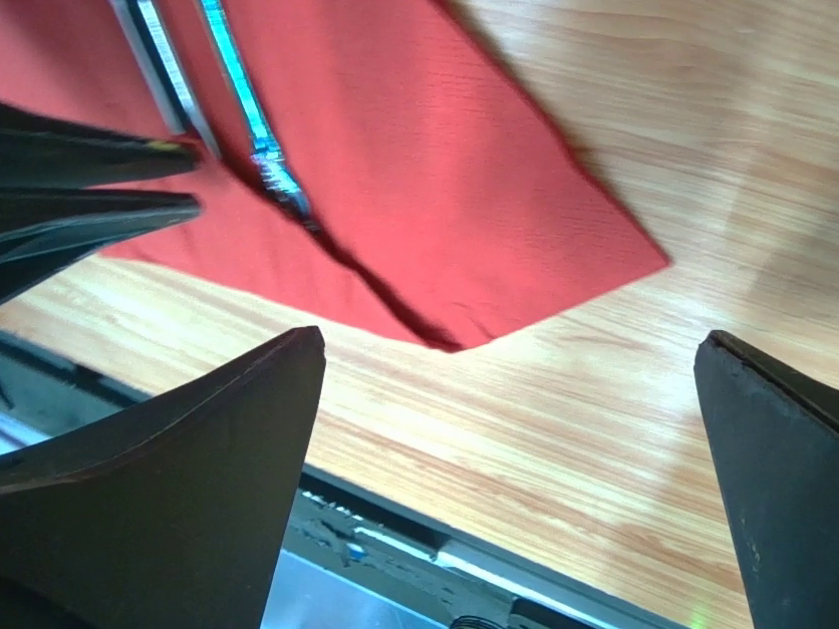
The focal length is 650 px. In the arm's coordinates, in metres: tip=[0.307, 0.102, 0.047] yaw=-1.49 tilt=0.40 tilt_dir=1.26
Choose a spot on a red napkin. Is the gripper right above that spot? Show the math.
Red napkin: pixel (482, 235)
Where the gripper would land: (552, 249)
Error right in the picture ≈ -0.020 m
Error up in the picture ≈ 0.000 m
Picture right, in the arm's axes = (cos(yaw), sin(yaw)) = (cos(-1.49), sin(-1.49)) = (0.081, -0.997)
Picture up, in the arm's axes = (-sin(yaw), cos(yaw)) = (0.997, 0.081)
Move = error right * picture right + error up * picture up = -0.020 * (0.081, -0.997) + 0.000 * (0.997, 0.081) = (-0.002, 0.020) m
New position = tip + move = (0.307, 0.102) + (-0.002, 0.020) = (0.305, 0.122) m
Length of the move = sqrt((-0.002)^2 + 0.020^2) = 0.02010 m
Lined up (within 0.02 m)? 0.02010 >= 0.02, so no
